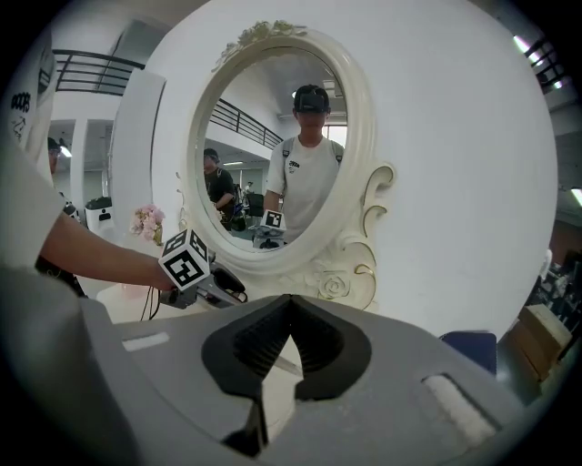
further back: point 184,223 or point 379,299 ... Point 184,223
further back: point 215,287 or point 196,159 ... Point 196,159
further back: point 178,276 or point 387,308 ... Point 387,308
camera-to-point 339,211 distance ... 22 cm
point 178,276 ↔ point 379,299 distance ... 39 cm
